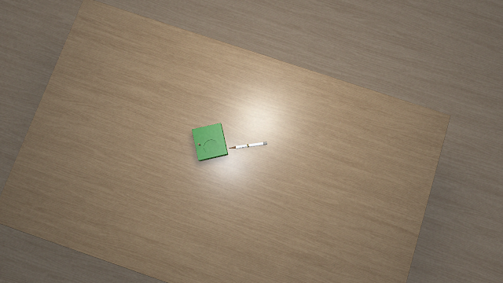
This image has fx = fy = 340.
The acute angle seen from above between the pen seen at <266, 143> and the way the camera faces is 80 deg.
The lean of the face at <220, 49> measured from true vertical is 90 deg.
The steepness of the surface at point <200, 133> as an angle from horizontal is 0 deg.
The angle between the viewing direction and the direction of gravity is 7 deg.
